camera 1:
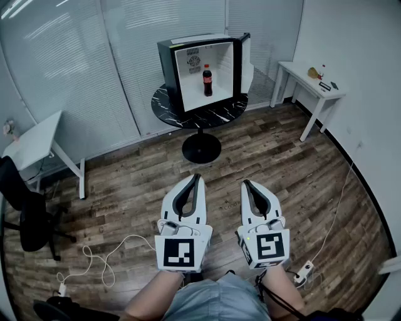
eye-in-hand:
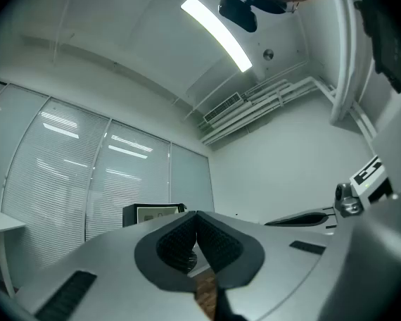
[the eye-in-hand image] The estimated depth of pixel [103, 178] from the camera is ninety-five centimetres.
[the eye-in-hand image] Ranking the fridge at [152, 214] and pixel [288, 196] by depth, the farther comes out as pixel [288, 196].
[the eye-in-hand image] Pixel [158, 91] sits two hundred seven centimetres from the camera.
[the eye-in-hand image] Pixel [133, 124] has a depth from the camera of one hundred forty-eight centimetres.
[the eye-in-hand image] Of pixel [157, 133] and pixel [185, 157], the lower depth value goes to pixel [157, 133].
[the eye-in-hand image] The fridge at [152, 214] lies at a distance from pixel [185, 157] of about one hundred thirty-six centimetres.
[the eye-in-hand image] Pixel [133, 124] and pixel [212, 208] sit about two hundred nineteen centimetres from each other.
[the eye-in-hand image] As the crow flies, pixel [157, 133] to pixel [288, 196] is two hundred fifty-five centimetres.
